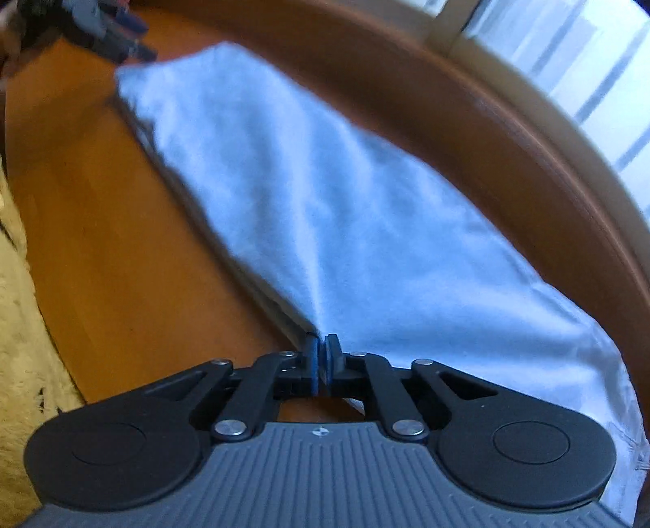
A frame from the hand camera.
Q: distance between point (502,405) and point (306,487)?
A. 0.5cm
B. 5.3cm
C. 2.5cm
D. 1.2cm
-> B
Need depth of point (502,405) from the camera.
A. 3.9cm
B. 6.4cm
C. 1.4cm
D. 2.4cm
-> B
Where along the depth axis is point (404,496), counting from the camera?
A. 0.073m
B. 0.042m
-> B
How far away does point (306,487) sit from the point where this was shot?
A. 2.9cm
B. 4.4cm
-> B
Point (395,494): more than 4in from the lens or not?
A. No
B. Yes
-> A
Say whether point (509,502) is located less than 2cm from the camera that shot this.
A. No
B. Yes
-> A
